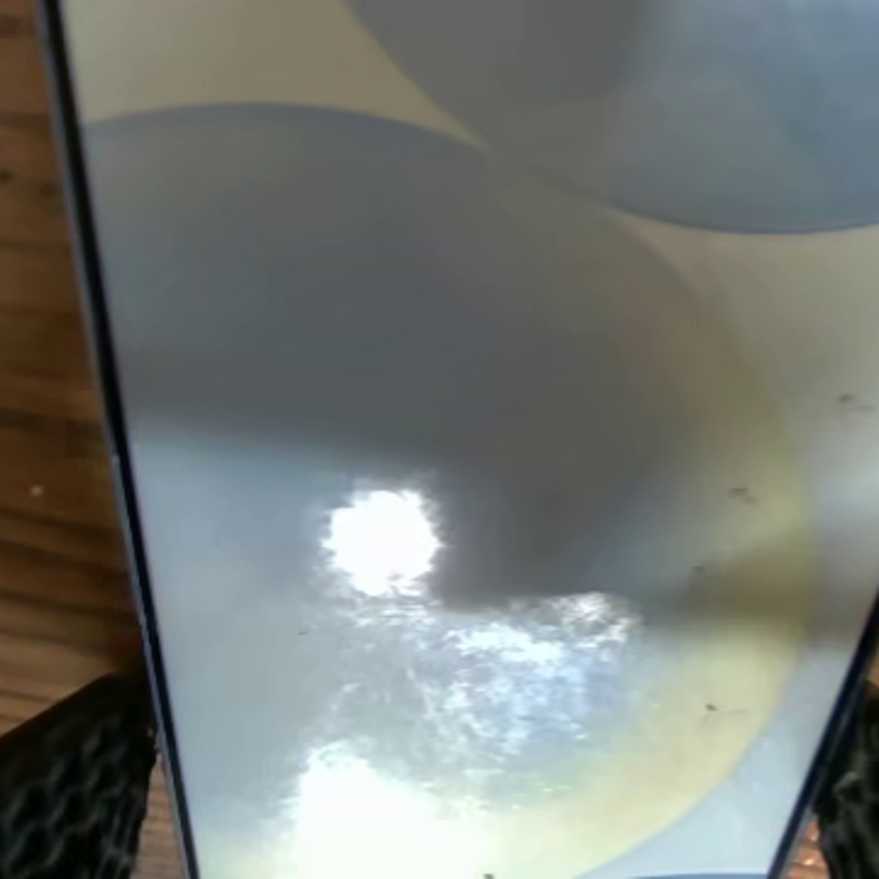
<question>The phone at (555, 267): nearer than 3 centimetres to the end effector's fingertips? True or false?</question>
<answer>False</answer>
